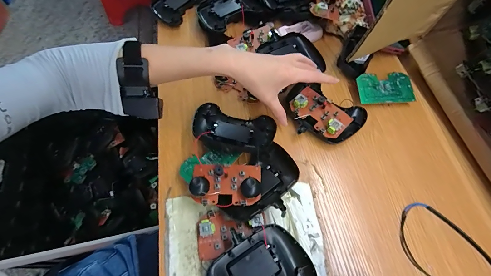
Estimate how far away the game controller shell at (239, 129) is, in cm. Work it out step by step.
Edges: (192, 121), (273, 140)
True span ≈ 12.3 cm
Span in pixels = √((273 − 192)² + (140 − 121)²) = 83 px
Focal length ≈ 260 px
Depth = focal length × true span / span in pixels = 260 × 12.3 / 83 = 38.5 cm
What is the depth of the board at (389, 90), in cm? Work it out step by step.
Edges: (357, 89), (412, 87)
True span ≈ 9.2 cm
Span in pixels = √((412 − 357)² + (89 − 87)²) = 55 px
Depth = focal length × true span / span in pixels = 260 × 9.2 / 55 = 43.5 cm
